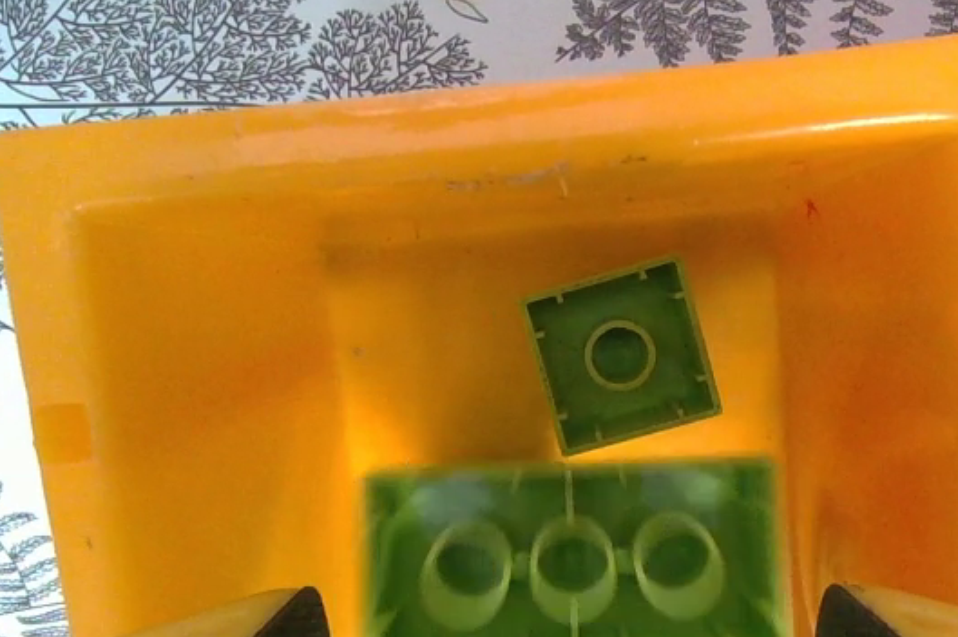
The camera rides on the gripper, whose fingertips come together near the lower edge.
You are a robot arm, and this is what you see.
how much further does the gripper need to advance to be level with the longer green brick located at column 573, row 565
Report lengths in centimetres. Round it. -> 5 cm.
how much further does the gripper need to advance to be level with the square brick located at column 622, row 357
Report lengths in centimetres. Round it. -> 5 cm.
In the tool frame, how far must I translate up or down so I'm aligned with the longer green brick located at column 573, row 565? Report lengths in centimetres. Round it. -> 3 cm down.
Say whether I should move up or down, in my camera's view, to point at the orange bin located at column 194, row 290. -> Up.
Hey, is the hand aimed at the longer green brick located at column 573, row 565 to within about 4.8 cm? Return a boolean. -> True
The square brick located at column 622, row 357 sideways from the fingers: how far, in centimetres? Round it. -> 1 cm to the right.
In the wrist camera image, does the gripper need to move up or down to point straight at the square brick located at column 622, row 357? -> Up.
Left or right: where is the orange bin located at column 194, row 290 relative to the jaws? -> Left.
